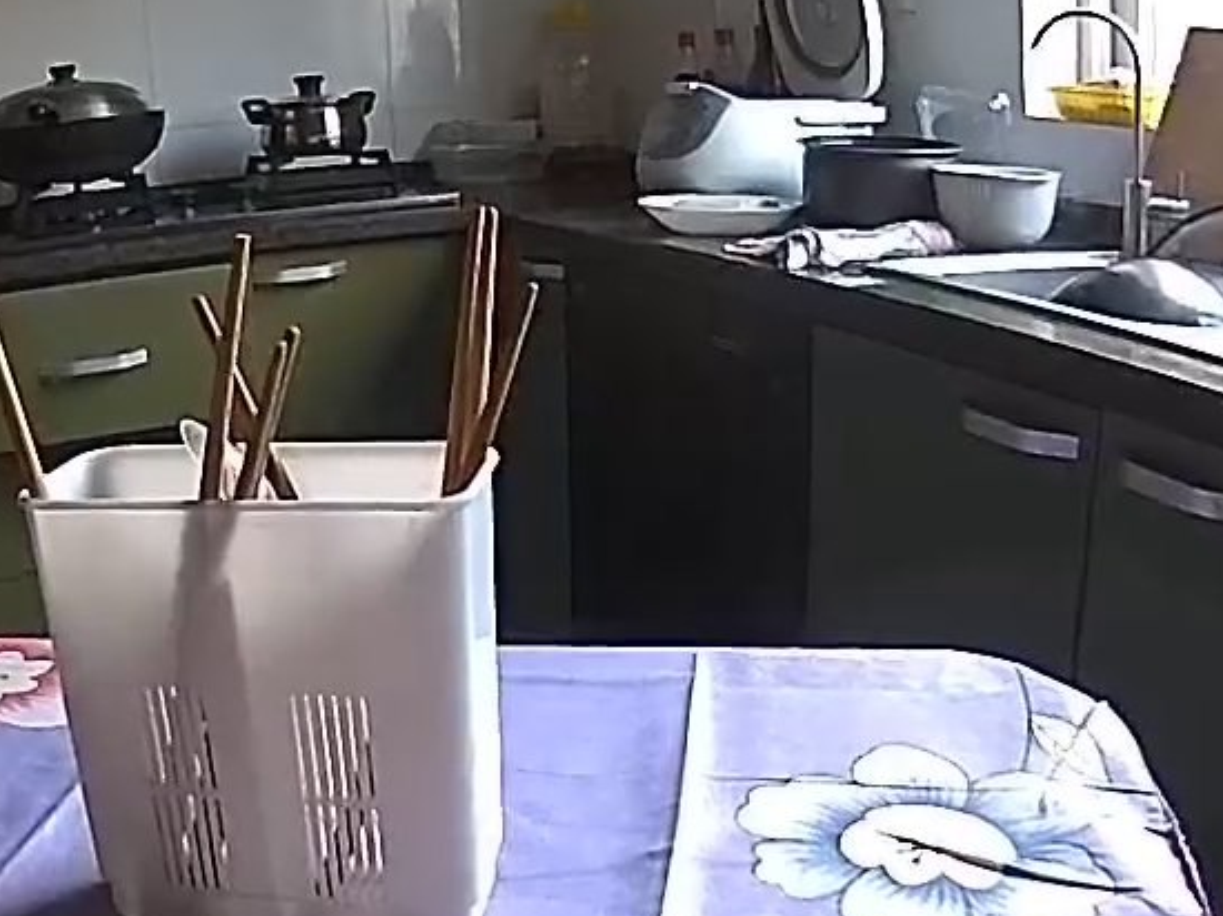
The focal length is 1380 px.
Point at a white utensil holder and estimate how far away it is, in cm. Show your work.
Position in the image: (281, 674)
Opposite edges: (67, 700), (494, 695)
Span in pixels = √((494 − 67)² + (700 − 695)²) = 427 px
Physical span ≈ 13.9 cm
Distance from the camera = focal length × physical span ÷ span in pixels = 1380 × 13.9 ÷ 427 = 44.9 cm
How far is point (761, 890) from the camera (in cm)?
47.0
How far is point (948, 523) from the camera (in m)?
1.13
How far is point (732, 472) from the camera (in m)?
1.50
